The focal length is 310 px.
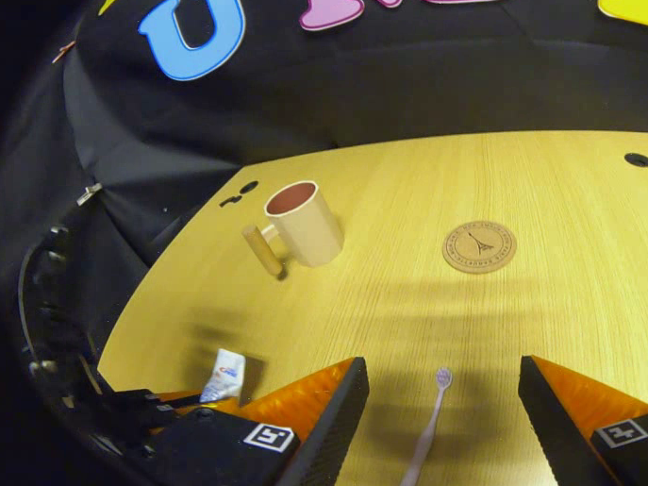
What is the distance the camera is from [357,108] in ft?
1.908

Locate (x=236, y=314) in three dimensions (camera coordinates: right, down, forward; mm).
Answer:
(-133, 113, 418)

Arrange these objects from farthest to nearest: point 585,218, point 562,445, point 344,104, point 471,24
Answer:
point 344,104 > point 471,24 > point 585,218 > point 562,445

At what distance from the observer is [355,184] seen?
562 millimetres

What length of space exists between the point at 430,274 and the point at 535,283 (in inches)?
4.74

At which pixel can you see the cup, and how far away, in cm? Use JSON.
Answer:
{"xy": [307, 223], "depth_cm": 38.2}

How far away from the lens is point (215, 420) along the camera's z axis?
0.286 ft

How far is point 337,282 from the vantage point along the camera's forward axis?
38.7cm

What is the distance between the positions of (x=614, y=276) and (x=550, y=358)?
133 mm

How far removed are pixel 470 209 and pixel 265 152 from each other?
0.592 m

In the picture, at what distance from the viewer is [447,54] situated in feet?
1.318

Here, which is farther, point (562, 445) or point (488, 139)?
point (488, 139)

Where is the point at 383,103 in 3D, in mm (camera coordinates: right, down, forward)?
(101, -319, 549)

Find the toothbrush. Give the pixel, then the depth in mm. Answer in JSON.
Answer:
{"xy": [421, 446], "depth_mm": 193}

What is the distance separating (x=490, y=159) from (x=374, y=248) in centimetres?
28.8

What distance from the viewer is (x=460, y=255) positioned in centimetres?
33.1

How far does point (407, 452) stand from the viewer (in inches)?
7.70

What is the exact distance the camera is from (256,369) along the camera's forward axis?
0.334m

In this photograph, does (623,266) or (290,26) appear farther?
(290,26)
